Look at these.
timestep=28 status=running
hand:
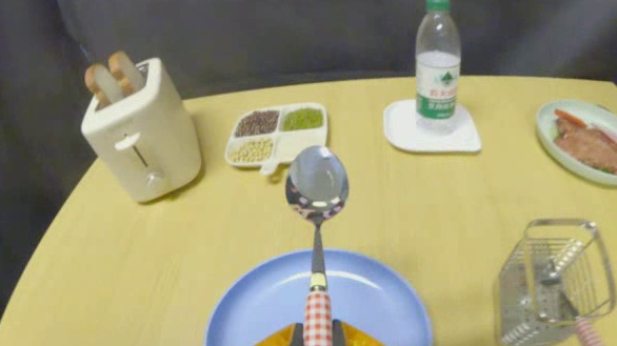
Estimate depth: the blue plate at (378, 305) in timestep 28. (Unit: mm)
It's roughly 301 mm from the lens.
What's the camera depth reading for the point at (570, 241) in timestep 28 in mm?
That's 243 mm.
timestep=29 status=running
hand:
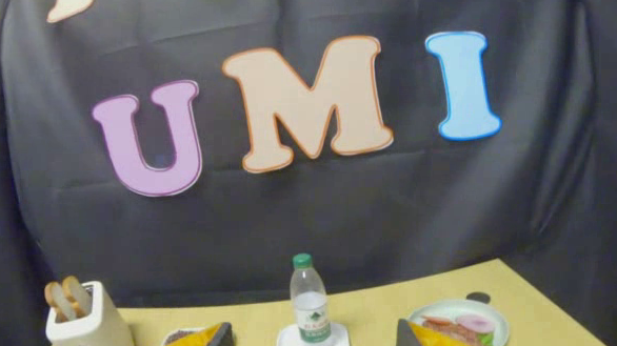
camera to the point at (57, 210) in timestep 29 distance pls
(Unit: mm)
The point at (57, 210) in timestep 29 sits about 782 mm away.
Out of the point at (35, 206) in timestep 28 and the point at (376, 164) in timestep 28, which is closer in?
The closer one is the point at (376, 164) in timestep 28.
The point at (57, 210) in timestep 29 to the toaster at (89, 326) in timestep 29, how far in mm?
Estimated: 514 mm.
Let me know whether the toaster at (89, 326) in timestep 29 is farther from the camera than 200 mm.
yep
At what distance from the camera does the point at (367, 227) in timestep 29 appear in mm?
The point at (367, 227) in timestep 29 sits about 825 mm away.
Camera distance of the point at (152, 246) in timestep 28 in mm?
414 mm, roughly.
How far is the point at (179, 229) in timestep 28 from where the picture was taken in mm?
Around 431 mm.
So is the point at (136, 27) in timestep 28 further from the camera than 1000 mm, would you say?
nope
